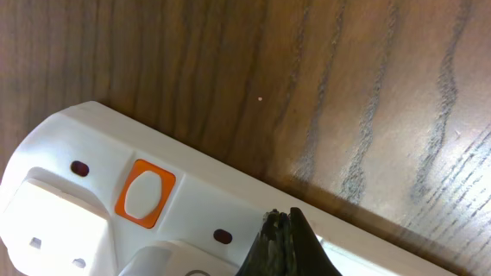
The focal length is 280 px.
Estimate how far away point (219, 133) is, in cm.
10.8
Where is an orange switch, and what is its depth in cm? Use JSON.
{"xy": [150, 181], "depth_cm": 9.6}
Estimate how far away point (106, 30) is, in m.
0.100
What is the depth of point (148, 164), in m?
0.096
